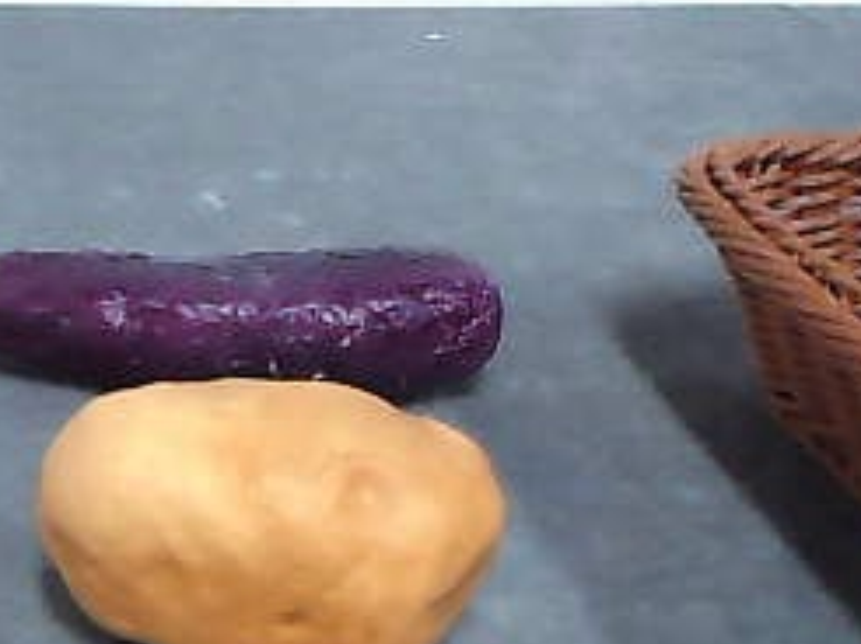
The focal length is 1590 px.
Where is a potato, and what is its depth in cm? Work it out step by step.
Pixel: (288, 533)
Opposite edges: (43, 533), (498, 533)
Size in pixels = 498 − 43 = 455 px
Actual size ≈ 9.1 cm
Distance from the camera = focal length × actual size / size in pixels = 1590 × 9.1 / 455 = 31.8 cm
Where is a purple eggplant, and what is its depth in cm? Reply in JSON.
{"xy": [383, 320], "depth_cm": 41.4}
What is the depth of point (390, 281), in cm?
41.9
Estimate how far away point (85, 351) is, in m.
0.417
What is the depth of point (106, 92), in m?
0.631
